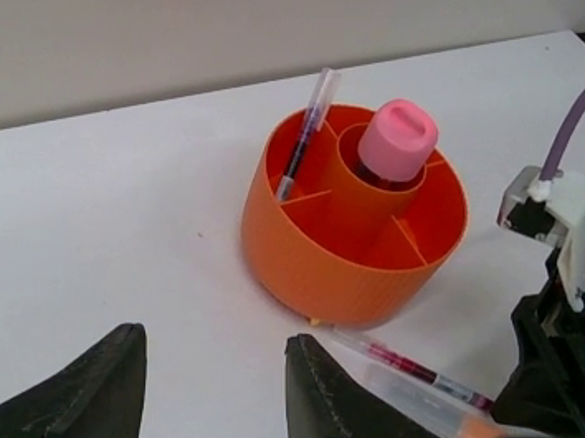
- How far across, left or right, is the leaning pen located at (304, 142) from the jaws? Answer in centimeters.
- It's 5.1 centimeters to the right.
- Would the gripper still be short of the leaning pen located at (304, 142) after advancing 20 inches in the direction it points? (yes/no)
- No
